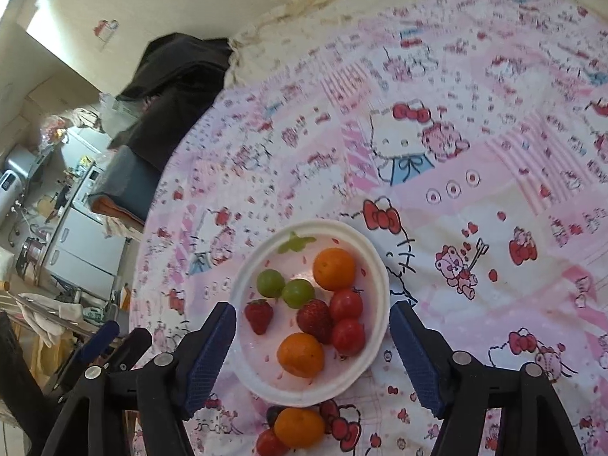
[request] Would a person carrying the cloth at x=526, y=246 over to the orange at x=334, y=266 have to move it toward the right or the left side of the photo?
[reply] Left.
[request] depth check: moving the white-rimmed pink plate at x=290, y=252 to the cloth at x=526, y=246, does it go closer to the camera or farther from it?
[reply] Closer.
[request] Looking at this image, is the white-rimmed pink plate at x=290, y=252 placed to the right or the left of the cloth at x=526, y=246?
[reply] Left.
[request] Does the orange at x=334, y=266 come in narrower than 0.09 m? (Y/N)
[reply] Y.
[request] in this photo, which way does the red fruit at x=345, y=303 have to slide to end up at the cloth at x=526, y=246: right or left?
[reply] Right.
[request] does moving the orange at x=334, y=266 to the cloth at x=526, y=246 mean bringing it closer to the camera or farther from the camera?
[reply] Closer.
